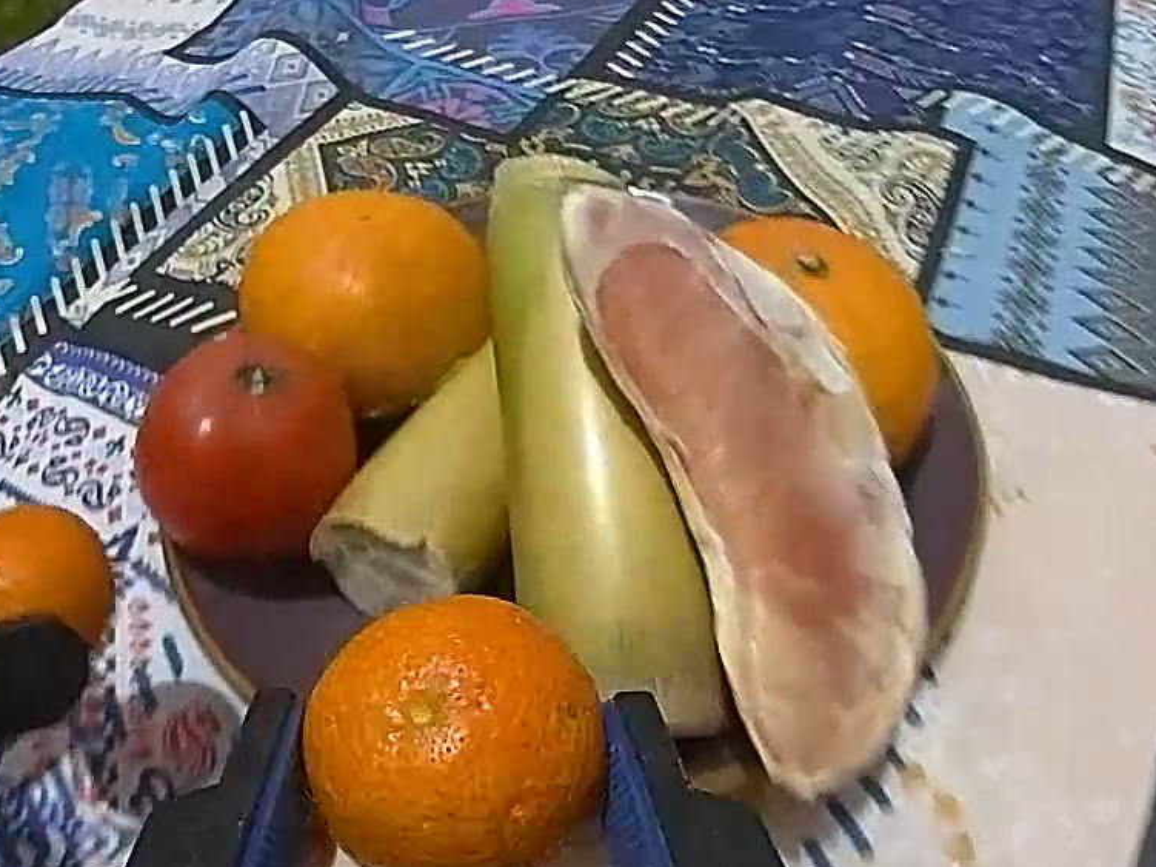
For the red tomato seen at (245, 433) to end up at the pale pink slice, does it shift right or left?
right

right or left: where does the pale pink slice have to go to get to the brown plate seen at (271, 621)?
left

Does the red tomato seen at (245, 433) stay within the width that fits between gripper fingers opened to 0.98 in?
no

which way does the brown plate seen at (271, 621) move in the image to get to the red tomato seen at (245, 433), up or down?
up

